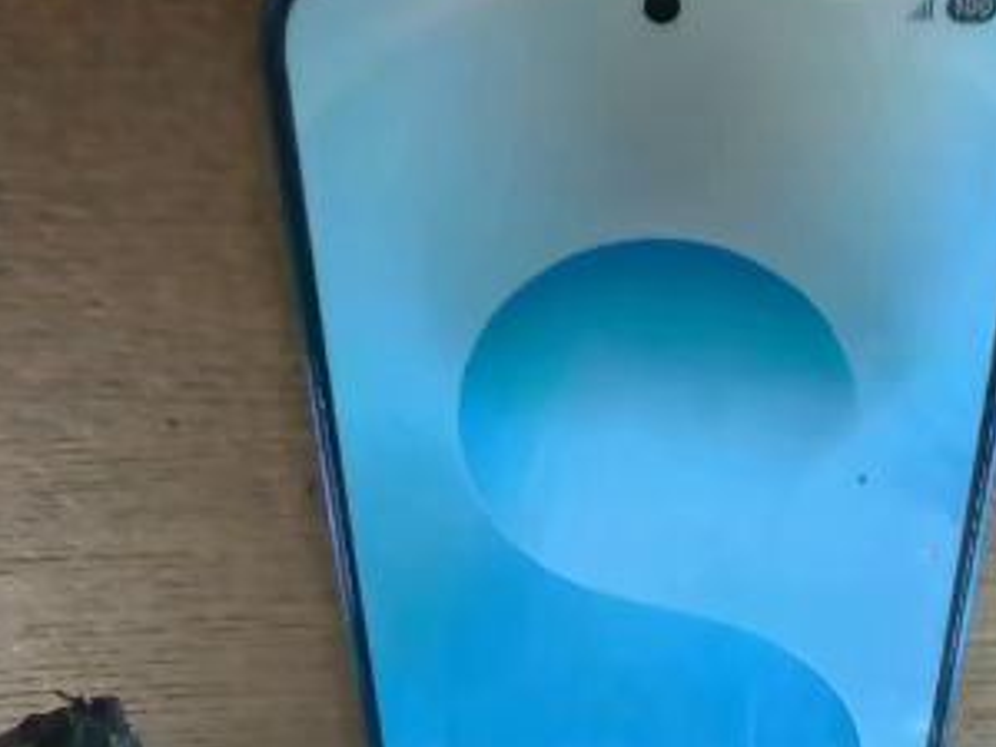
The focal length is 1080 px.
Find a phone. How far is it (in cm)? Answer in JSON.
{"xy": [662, 164], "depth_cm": 10.6}
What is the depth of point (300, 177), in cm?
10.6
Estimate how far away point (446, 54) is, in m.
0.101
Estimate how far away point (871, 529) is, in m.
0.125
